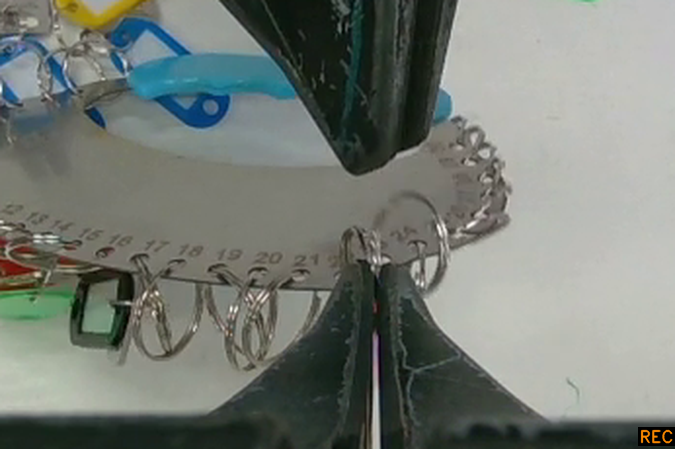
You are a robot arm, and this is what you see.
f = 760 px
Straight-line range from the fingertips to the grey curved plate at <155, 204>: 3 in.
